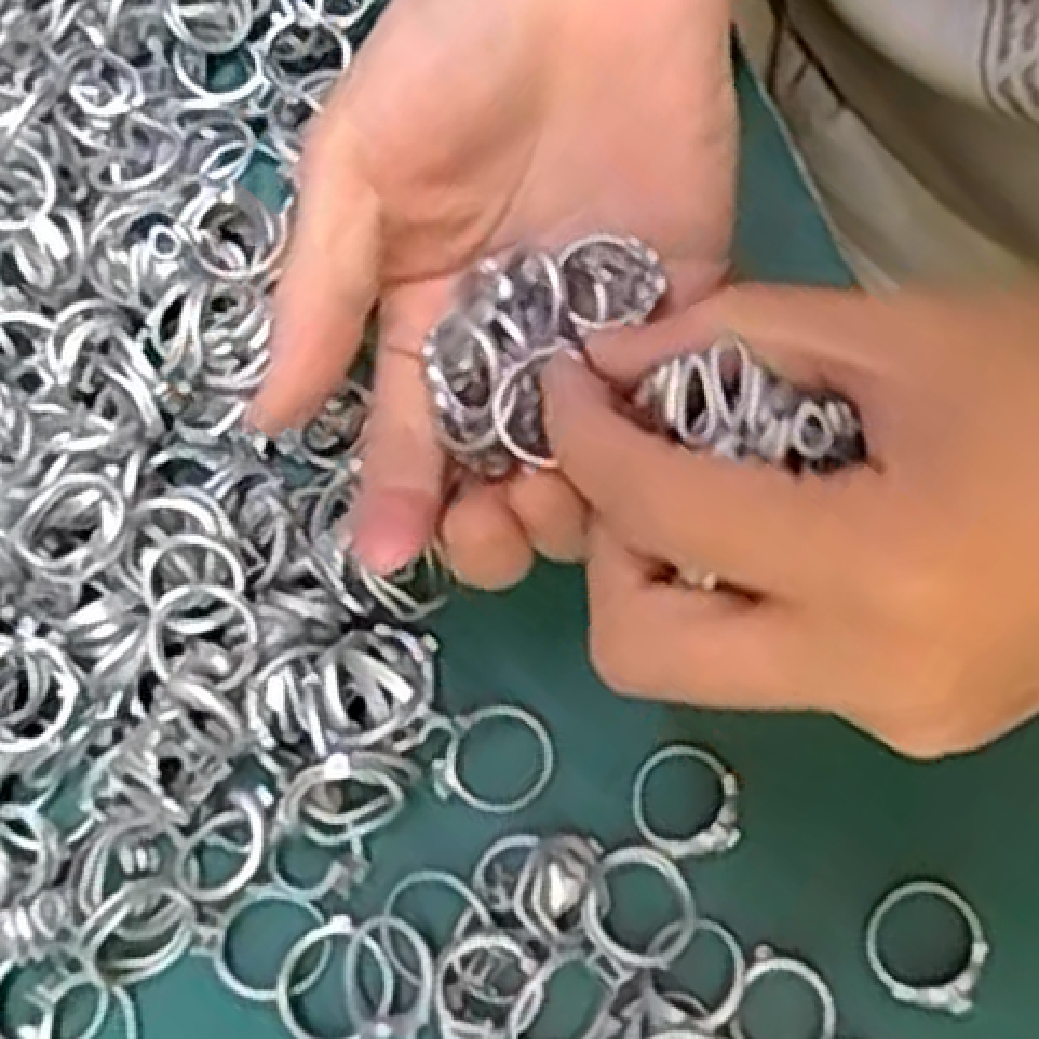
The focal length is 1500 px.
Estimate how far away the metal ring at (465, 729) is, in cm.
29.6
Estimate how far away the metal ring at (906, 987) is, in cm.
28.3
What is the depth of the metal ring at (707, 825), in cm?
29.4
